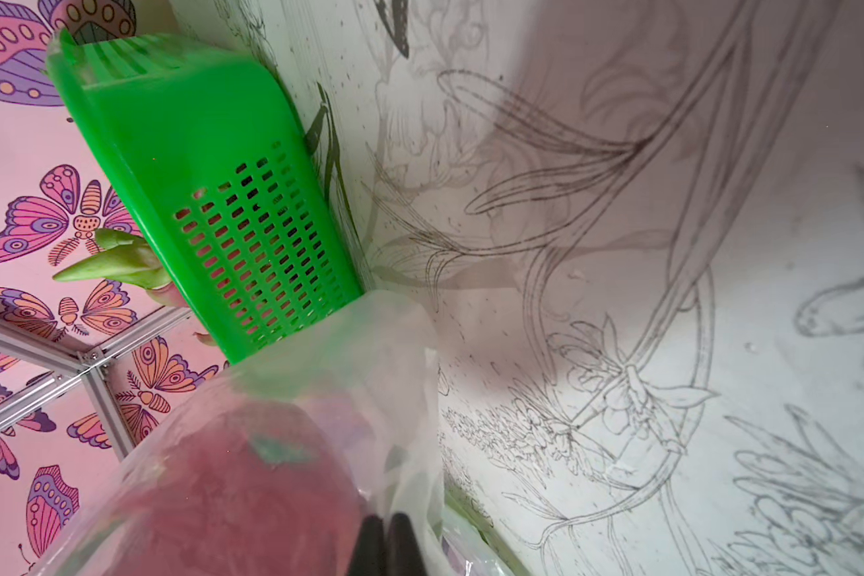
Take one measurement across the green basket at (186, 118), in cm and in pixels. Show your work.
True size ≈ 10.2 cm
Opposite edges: (129, 210), (296, 114)
Apparent size = √((296 - 129)² + (210 - 114)²) = 193 px
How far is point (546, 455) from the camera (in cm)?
20.0
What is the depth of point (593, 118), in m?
0.093
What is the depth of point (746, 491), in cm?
10.8
